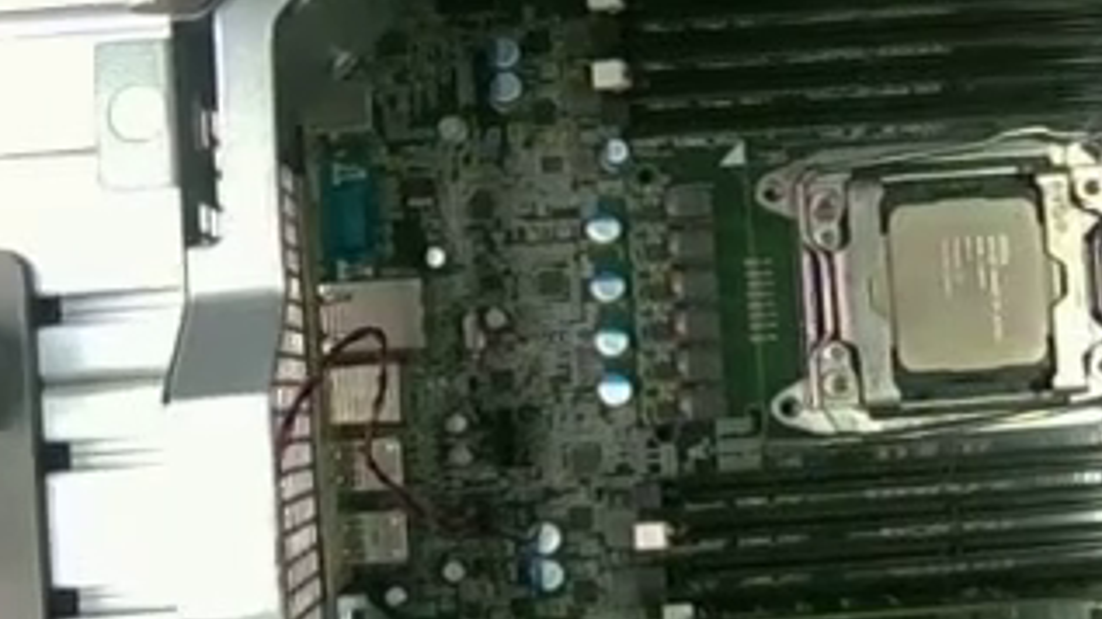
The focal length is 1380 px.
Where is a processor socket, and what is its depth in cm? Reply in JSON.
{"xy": [961, 266], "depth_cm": 35.2}
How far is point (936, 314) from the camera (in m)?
0.352
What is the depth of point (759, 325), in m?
0.358
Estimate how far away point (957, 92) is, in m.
0.360
